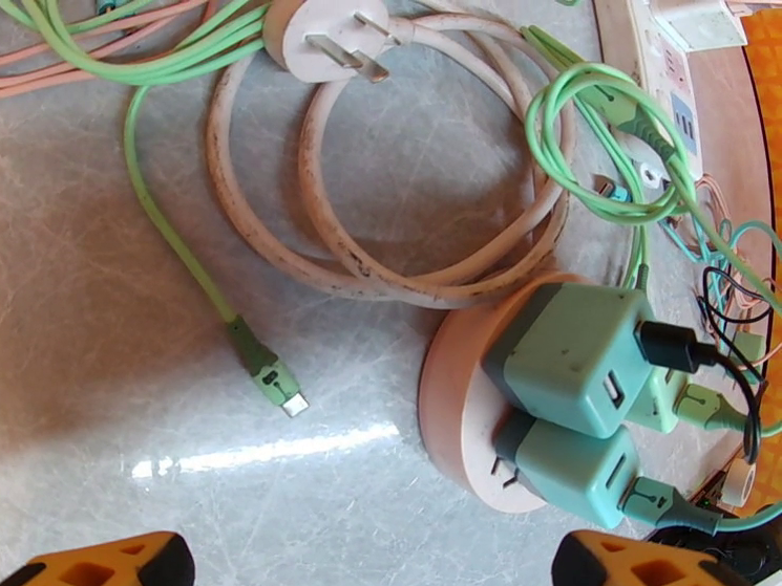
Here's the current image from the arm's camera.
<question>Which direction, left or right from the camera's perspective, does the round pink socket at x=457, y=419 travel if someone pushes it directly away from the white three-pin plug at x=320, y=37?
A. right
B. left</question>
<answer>A</answer>
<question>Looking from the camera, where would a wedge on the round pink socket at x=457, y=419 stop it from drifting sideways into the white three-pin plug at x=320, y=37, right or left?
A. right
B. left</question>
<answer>B</answer>
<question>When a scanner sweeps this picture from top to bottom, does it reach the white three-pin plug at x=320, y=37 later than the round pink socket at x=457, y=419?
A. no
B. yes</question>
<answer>A</answer>
